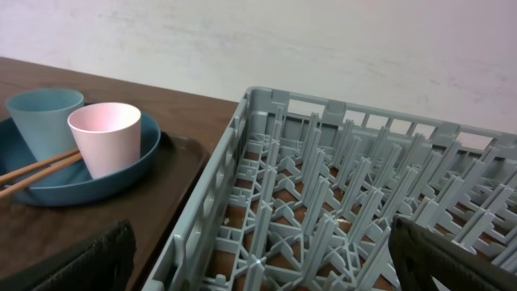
(1) Is the target, the rack at [339, 186], left or right of where the fingers are?
Solution: right
(2) Looking down the gripper's axis, how far ahead of the tips is the rack at [339, 186]? Measure in millimetres.
Solution: 255
